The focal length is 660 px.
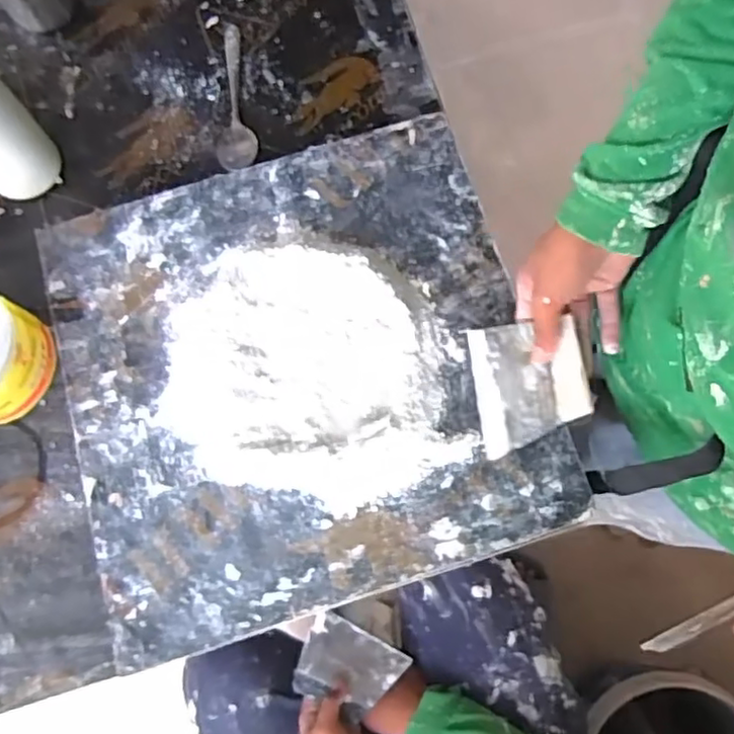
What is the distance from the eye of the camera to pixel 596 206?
43.4 centimetres

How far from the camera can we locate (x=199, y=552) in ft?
1.843

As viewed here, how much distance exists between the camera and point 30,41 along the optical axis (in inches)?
29.27

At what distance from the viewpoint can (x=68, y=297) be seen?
63.7 cm

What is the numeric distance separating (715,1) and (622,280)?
0.653 ft

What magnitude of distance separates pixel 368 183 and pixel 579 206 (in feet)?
0.790

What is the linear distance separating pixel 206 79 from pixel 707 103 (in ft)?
1.645

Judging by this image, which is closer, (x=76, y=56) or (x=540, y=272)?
(x=540, y=272)

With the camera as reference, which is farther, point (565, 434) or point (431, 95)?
point (431, 95)

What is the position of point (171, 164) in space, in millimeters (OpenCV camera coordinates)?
(-191, -202, 680)

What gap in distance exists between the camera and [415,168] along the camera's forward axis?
2.073 feet

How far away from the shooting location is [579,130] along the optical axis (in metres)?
1.528

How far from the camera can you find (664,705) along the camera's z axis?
1033 millimetres

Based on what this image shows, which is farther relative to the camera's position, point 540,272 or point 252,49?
point 252,49

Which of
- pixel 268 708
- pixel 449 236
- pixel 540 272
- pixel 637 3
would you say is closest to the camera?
pixel 540 272

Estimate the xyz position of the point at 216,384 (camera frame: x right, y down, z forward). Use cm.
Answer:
(-12.8, 1.5, 58.3)

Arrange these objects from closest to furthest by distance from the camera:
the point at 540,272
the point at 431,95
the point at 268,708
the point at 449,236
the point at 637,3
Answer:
the point at 540,272, the point at 449,236, the point at 431,95, the point at 268,708, the point at 637,3

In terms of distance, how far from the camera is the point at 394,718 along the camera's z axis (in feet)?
2.708

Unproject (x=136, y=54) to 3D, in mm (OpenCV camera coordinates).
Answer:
(-235, -323, 711)

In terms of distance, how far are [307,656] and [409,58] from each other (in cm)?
73.0

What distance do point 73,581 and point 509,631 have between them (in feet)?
1.722

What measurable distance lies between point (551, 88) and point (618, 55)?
0.187 m

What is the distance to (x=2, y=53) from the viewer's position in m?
0.736
